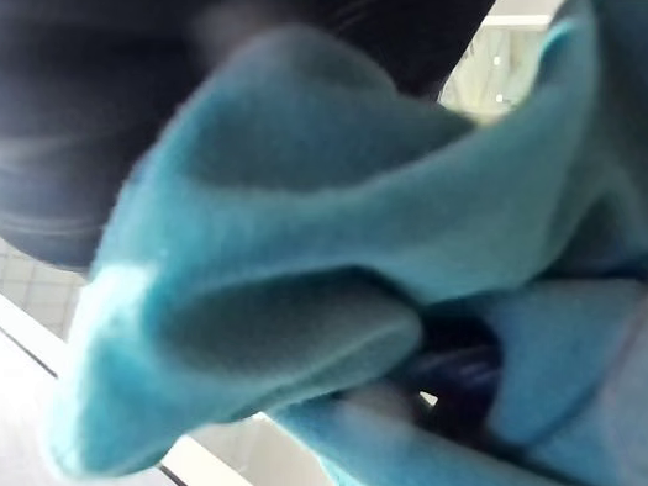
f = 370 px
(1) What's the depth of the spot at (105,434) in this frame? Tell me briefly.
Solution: The spot at (105,434) has a depth from the camera of 3.8 centimeters.
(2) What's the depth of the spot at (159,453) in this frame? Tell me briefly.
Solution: The spot at (159,453) has a depth from the camera of 4.3 centimeters.
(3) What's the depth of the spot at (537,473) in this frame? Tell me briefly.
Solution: The spot at (537,473) has a depth from the camera of 4.7 centimeters.
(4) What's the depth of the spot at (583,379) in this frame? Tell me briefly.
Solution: The spot at (583,379) has a depth from the camera of 4.5 centimeters.
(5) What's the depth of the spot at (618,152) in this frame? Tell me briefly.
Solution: The spot at (618,152) has a depth from the camera of 4.3 centimeters.
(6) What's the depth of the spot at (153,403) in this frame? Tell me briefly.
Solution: The spot at (153,403) has a depth from the camera of 3.9 centimeters.
